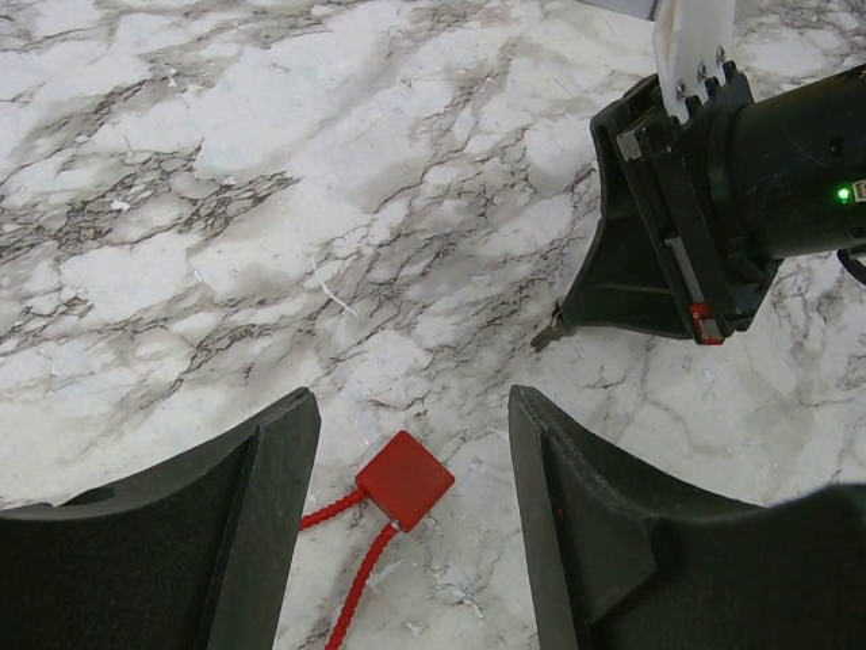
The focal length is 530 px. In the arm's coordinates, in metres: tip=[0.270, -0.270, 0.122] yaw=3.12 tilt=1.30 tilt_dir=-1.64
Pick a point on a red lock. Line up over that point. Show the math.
Red lock: at (406, 481)
Going straight down, the gripper lands at: (381, 459)
Offset right in the picture ≈ 0.011 m
Offset up in the picture ≈ -0.010 m
Picture right, in the arm's axes = (cos(yaw), sin(yaw)) = (cos(3.12), sin(3.12)) = (-1.000, 0.022)
Picture up, in the arm's axes = (-sin(yaw), cos(yaw)) = (-0.022, -1.000)
Move = offset right × picture right + offset up × picture up = 0.011 × (-1.000, 0.022) + (-0.010) × (-0.022, -1.000) = (-0.011, 0.010) m
Goal = tip + move = (0.270, -0.270) + (-0.011, 0.010) = (0.259, -0.260) m
Length of the move = √((-0.011)² + 0.010²) = 0.015 m
Lined up to begin with (within 0.02 m)? 0.015 < 0.02, so yes
